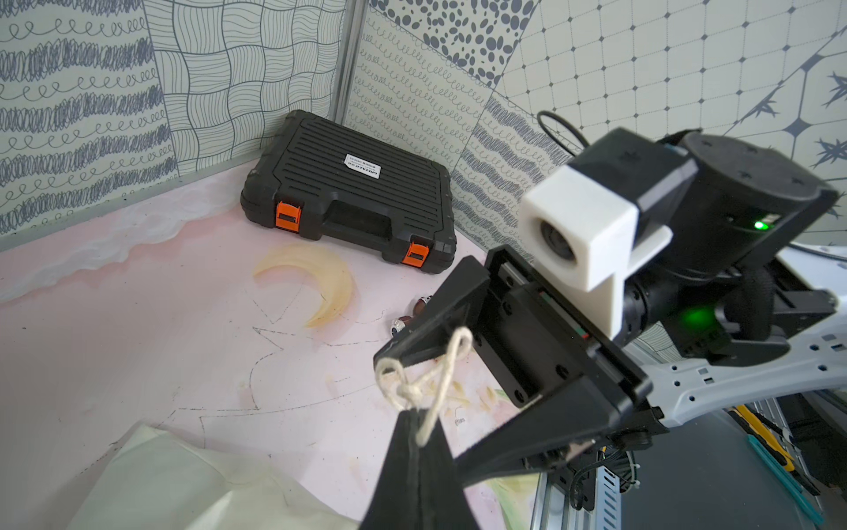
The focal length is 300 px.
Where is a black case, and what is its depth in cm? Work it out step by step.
Pixel: (389, 212)
Opposite edges: (258, 161), (452, 217)
Size in the image = √((452 − 258)² + (217 − 161)²) = 202 px
Physical size ≈ 35.5 cm
Distance = focal length × physical size ÷ size in the image = 300 × 35.5 ÷ 202 = 52.7 cm
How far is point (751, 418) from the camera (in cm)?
65.5
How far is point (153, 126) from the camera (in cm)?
44.6
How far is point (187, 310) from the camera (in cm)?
39.0
